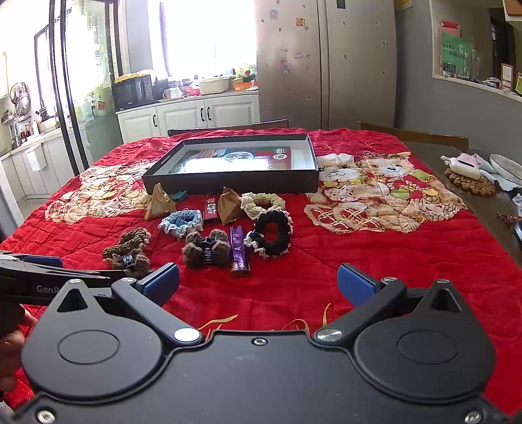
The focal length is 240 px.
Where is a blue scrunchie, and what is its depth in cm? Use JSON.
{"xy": [181, 223], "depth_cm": 33.7}
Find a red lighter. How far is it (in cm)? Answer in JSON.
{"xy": [211, 209], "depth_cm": 36.1}
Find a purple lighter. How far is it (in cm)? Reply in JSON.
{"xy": [240, 251], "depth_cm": 27.8}
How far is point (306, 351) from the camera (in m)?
0.051
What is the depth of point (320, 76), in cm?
131.5
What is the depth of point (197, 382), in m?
0.040
